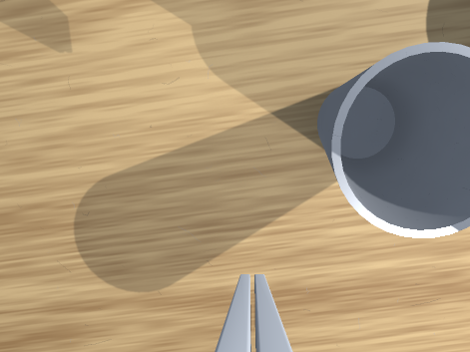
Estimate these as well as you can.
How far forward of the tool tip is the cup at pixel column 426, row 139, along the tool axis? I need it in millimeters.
Close to 114 mm.
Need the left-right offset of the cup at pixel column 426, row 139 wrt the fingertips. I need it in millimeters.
Around 85 mm right.
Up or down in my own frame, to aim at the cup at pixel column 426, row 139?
The gripper should go up.
